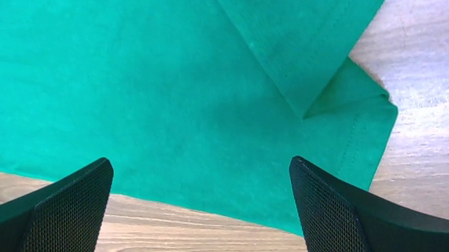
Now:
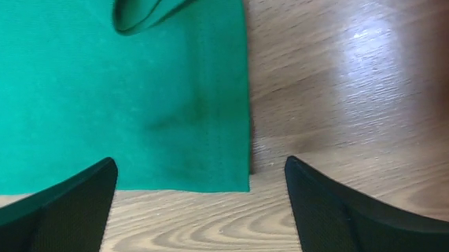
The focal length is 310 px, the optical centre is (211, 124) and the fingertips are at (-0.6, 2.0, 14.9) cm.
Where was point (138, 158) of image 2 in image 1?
[260, 199]
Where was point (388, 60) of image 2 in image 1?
out of view
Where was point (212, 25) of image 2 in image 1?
[365, 125]
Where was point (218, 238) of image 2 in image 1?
out of view
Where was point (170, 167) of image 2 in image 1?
[286, 212]
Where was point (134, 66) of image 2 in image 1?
[288, 134]
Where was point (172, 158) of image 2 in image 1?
[291, 206]
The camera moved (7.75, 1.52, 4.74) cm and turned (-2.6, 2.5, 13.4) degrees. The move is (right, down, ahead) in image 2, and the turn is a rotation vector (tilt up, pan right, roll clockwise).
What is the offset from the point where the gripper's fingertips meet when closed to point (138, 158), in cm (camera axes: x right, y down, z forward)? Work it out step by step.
Match in image 1: (260, 199)
Lens distortion: small
Without the rotation = (260, 199) rotated by (2.6, -2.5, -13.4) degrees = (260, 172)
Disparity in x = 260 - 138 = 122 px
Pixels from centre = 260 - 211 = 49 px
Depth = (focal length * move right - pixels from centre * move ahead) / disparity = (310 * 7.75 - 49 * 4.74) / 122 = (2402.5 - 232.26) / 122 = 2170.24 / 122 = 17.8 cm
Right of the camera = (x - centre x) * depth / focal length = (138 - 211) * 17.8 / 310 = -4.2 cm
Down from the camera = (y - centre y) * depth / focal length = (158 - 124) * 17.8 / 310 = 2.0 cm
From the fingertips = (right, down, depth) - fingertips = (-4.2, 2.0, 17.8) - (-0.6, 2.0, 14.9) = (-3.6, 0.0, 2.9) cm
Between the fingers? no
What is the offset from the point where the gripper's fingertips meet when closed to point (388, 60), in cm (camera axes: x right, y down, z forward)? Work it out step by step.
Match in image 1: out of view, so can't triangulate
Depth: about 12.9 cm
Right of the camera = (x - centre x) * depth / focal length = (388 - 211) * 12.9 / 310 = 7.4 cm
Down from the camera = (y - centre y) * depth / focal length = (60 - 124) * 12.9 / 310 = -2.7 cm
From the fingertips = (right, down, depth) - fingertips = (7.4, -2.7, 12.9) - (-0.6, 2.0, 14.9) = (8.0, -4.7, -2.0) cm
Between the fingers? no
